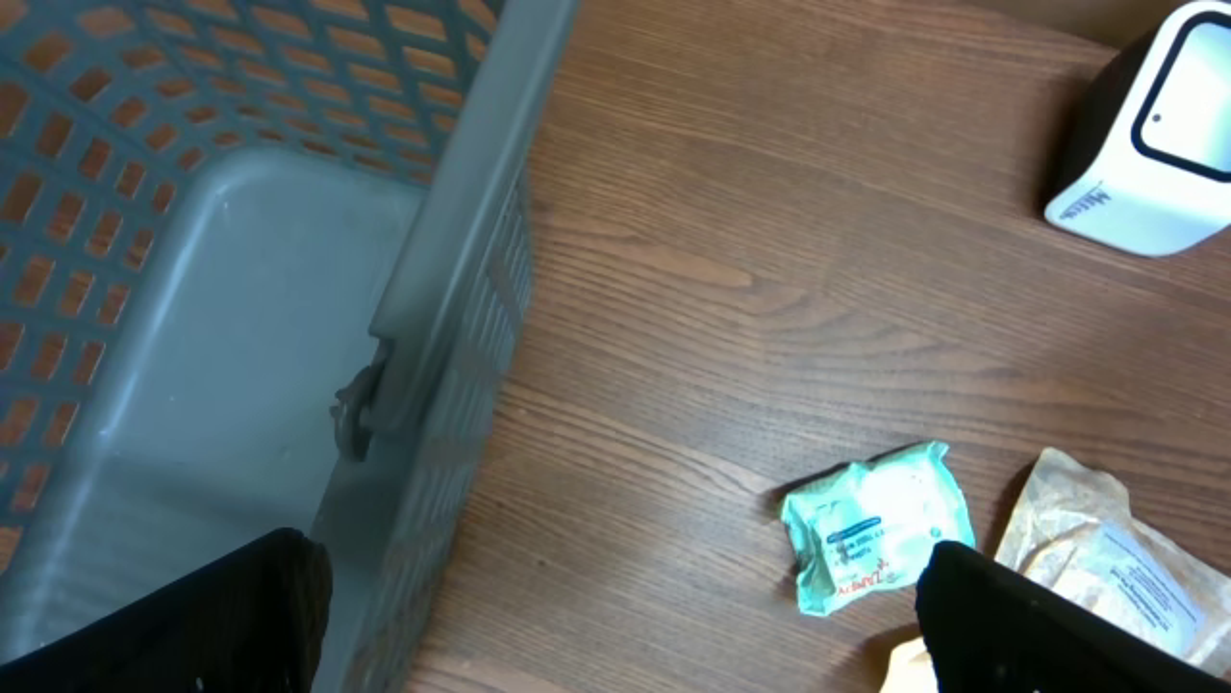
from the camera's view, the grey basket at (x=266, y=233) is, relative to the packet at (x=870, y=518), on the left.
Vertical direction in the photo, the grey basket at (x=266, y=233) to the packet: down.
